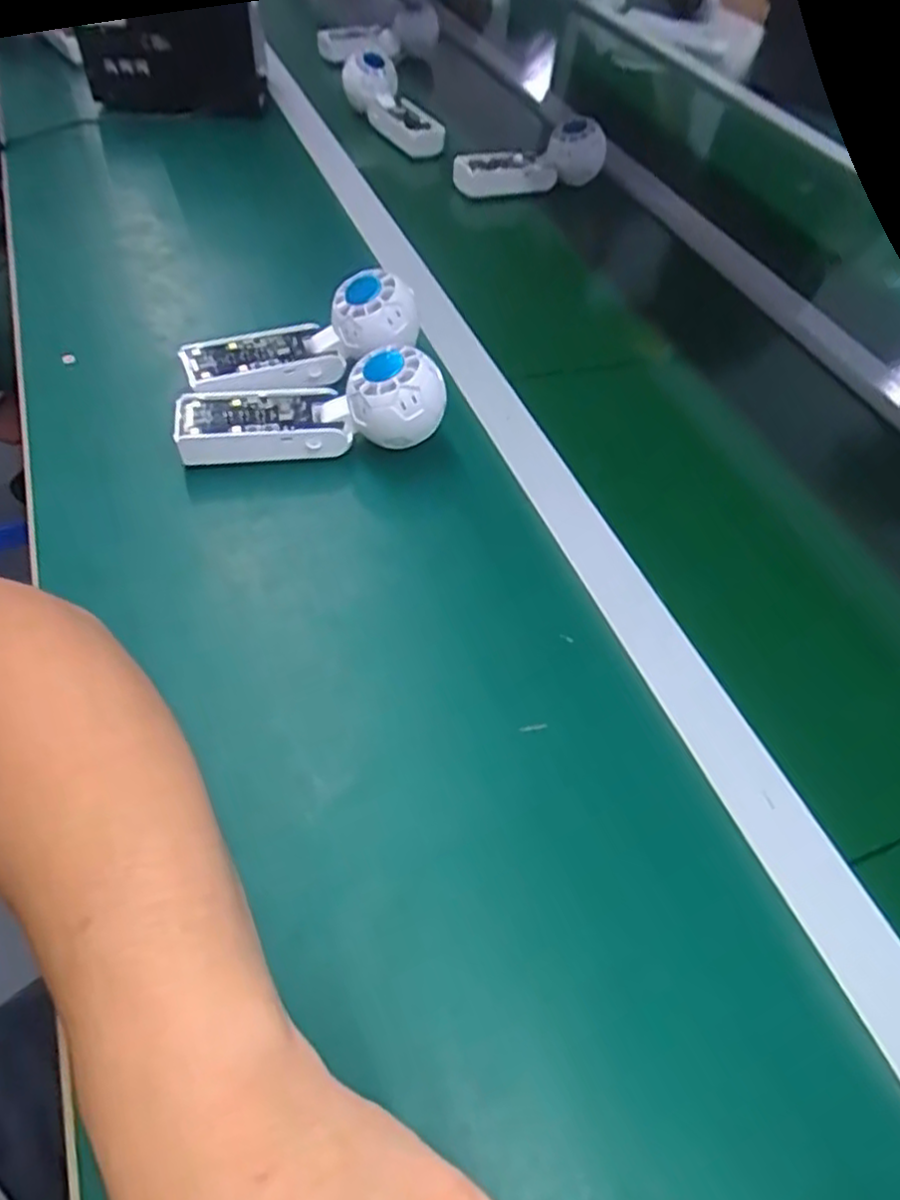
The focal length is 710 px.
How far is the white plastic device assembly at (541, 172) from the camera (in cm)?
80.0
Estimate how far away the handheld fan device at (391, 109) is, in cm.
86.0
